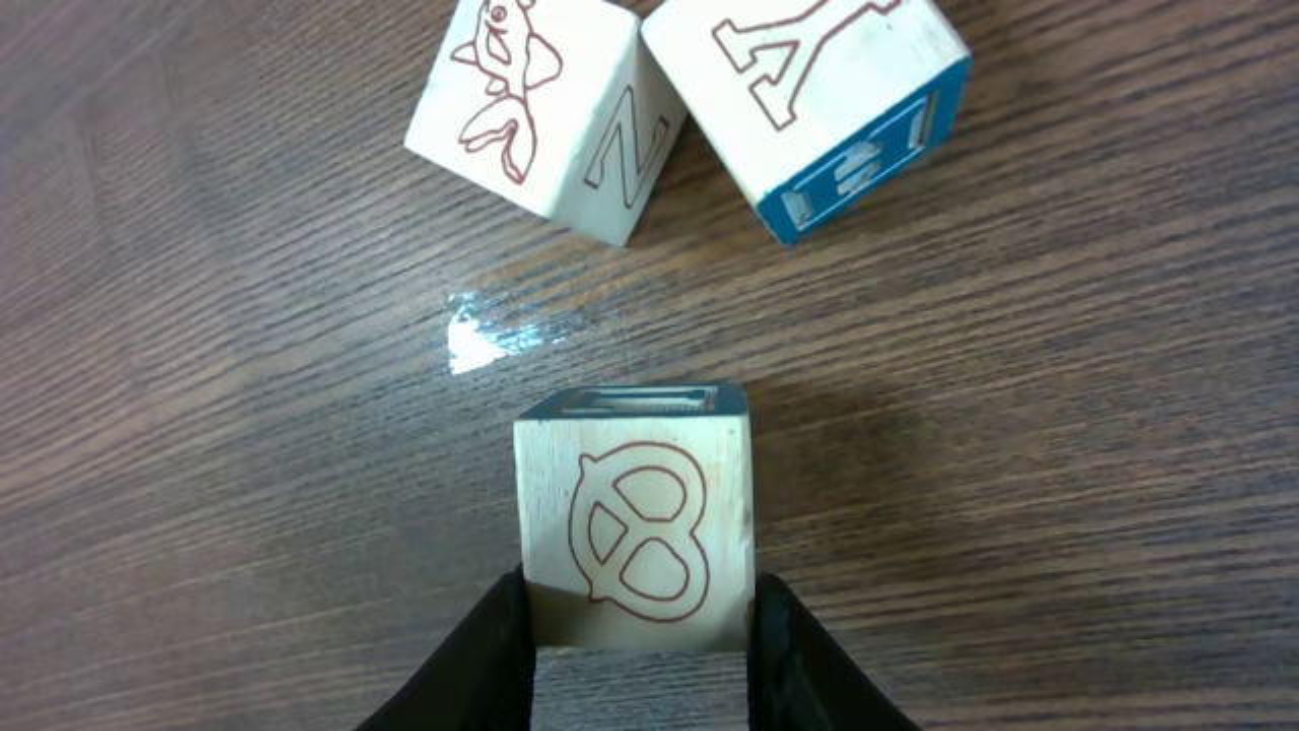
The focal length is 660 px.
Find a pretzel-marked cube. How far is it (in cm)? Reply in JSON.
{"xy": [634, 463], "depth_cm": 8.0}
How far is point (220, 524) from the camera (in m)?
0.160
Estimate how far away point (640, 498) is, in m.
0.081
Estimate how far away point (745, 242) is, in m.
0.113
